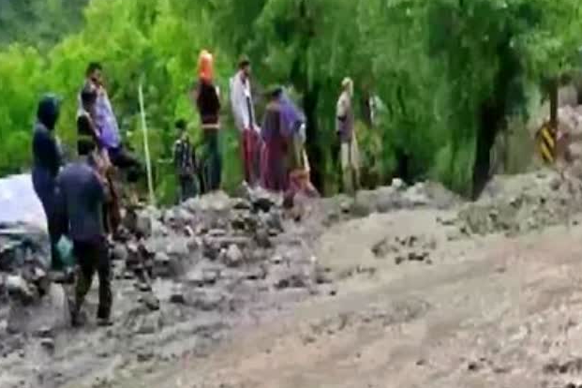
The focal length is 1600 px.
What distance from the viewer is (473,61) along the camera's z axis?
26.9 meters

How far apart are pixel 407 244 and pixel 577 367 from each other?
6.82 metres

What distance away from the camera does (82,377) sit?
40.3 ft

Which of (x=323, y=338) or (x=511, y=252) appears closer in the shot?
(x=323, y=338)

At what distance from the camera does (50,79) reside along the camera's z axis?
168 ft

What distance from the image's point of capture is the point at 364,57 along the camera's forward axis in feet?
97.7

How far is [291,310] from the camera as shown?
14400mm

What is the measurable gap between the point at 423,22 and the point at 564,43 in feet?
7.74

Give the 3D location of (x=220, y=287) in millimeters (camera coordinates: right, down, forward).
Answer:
(-676, 897, 15404)

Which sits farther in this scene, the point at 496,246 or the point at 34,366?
the point at 496,246

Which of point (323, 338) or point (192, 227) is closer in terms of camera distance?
point (323, 338)

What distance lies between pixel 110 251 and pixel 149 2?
991 inches

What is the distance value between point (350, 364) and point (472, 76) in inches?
618

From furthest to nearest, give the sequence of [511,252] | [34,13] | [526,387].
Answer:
[34,13]
[511,252]
[526,387]

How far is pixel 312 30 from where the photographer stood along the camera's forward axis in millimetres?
29680

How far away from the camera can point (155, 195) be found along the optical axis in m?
21.0

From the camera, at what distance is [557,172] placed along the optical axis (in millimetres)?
25034

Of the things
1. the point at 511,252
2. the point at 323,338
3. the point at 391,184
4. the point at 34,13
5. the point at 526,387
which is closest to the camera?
the point at 526,387

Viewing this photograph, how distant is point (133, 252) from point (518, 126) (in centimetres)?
1436

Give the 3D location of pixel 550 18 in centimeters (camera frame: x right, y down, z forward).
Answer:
(425, -287, 2625)

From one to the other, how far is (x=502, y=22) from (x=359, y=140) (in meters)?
4.26

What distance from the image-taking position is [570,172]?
24.9 meters

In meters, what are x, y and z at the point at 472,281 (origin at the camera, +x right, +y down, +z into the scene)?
(1.68, 0.81, 14.80)
